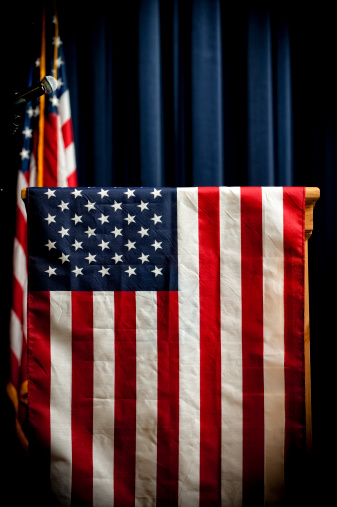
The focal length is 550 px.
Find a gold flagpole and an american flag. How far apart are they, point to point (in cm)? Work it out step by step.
Gold flagpole: pixel (41, 105), depth: about 223.6 cm
American flag: pixel (37, 170), depth: about 219.9 cm
Difference across the image: about 26.8 cm
Depth difference = 223.6 - 219.9 = 3.7 cm
Distance = sqrt(difference across the image^2 + depth difference^2) = sqrt(26.8^2 + 3.7^2) = 27.1 cm
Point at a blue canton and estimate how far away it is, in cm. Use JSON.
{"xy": [103, 238], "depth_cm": 178.7}
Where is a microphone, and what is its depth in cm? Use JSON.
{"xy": [36, 91], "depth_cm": 168.1}
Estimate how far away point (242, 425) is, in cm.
175.9
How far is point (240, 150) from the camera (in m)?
2.437
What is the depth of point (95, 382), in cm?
176.3
